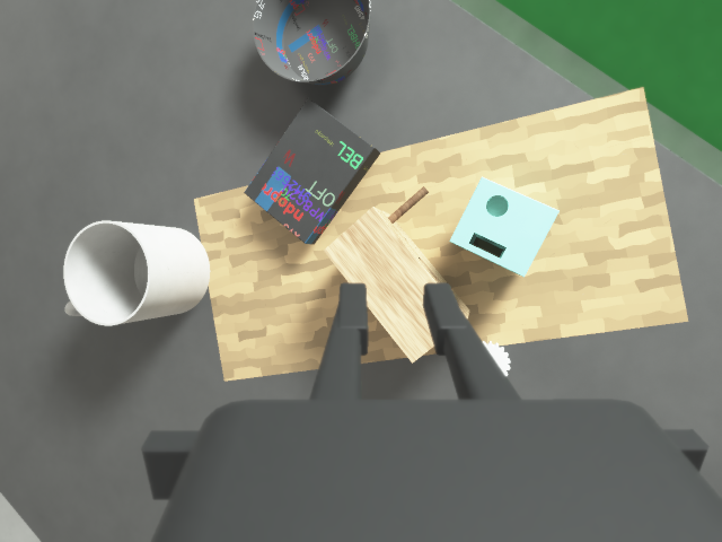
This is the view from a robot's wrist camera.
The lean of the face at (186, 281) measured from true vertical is 0 degrees.
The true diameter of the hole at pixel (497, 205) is 1.7 centimetres.
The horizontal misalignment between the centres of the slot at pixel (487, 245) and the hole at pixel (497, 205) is 3.2 centimetres.
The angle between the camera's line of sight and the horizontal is 75 degrees.
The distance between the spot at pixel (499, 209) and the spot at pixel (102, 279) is 41.2 centimetres.
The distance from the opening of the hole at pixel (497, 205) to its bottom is 1.1 centimetres.
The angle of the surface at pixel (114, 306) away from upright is 0 degrees.
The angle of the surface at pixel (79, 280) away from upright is 0 degrees.
